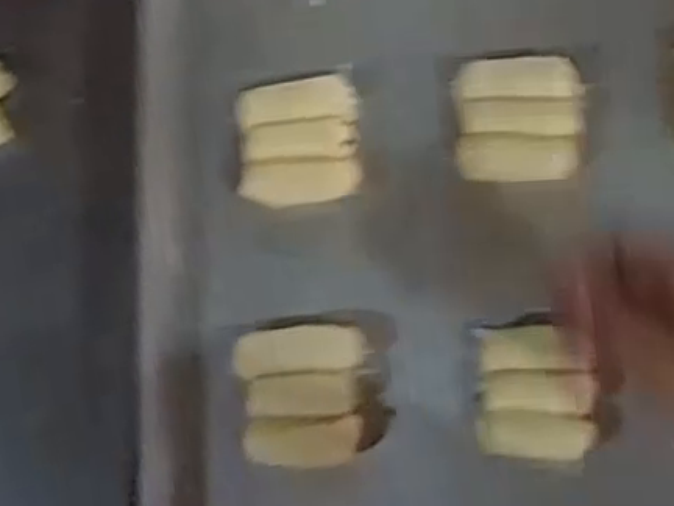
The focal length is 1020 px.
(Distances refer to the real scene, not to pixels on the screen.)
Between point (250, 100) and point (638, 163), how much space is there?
0.254 metres

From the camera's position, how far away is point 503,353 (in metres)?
0.593

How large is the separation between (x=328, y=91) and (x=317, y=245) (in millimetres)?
97

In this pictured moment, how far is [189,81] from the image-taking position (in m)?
0.640

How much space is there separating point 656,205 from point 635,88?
0.077 m

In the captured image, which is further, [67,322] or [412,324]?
[67,322]

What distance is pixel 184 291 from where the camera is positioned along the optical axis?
62.7 cm

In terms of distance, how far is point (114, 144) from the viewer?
707 millimetres

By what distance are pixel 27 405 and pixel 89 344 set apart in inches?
2.27

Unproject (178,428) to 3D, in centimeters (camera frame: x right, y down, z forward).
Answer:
(-9.6, 10.7, 61.8)

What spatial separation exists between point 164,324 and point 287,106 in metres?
0.154

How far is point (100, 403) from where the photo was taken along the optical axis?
0.696 m

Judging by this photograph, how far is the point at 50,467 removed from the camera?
2.249 ft

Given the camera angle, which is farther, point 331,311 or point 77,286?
point 77,286

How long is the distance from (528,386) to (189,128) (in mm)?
261

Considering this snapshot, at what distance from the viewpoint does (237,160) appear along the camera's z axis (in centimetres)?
64.0

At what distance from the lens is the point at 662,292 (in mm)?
450

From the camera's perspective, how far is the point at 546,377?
58.4 cm

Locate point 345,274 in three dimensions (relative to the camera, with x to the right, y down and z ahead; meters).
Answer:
(0.005, 0.013, 0.620)

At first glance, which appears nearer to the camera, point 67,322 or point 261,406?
point 261,406

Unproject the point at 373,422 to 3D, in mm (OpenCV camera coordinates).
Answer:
(22, 101, 605)
